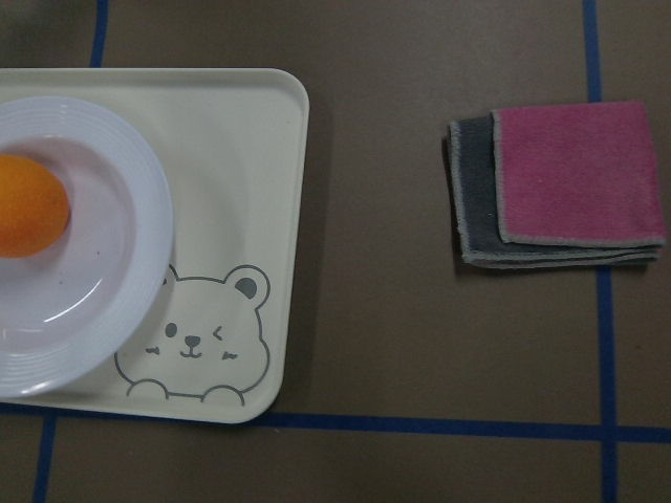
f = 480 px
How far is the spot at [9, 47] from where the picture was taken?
0.415 metres

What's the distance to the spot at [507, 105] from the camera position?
0.366 metres

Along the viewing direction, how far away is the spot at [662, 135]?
0.351 metres

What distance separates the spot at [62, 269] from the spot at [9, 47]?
0.214 metres

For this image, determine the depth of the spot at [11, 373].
0.339 metres

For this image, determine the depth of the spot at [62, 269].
0.357 metres

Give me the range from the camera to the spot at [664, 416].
0.319 metres

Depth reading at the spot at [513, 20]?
0.378 metres

